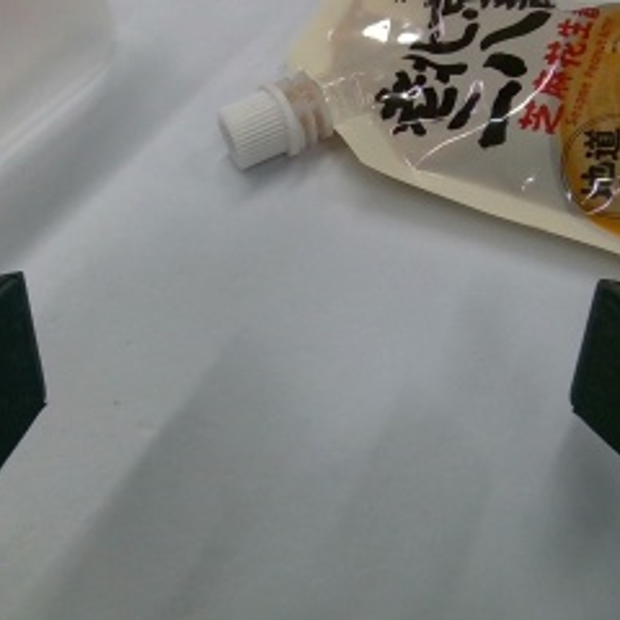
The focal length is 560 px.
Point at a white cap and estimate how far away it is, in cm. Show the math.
Position in the image: (259, 122)
Edge pixels: (232, 144), (292, 114)
Apparent size = √((292 − 232)² + (144 − 114)²) = 67 px
Physical size ≈ 1.7 cm
Depth = focal length × physical size ÷ apparent size = 560 × 1.7 ÷ 67 = 14.2 cm
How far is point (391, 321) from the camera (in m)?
0.132
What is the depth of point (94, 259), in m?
0.151
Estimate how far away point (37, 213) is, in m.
0.162
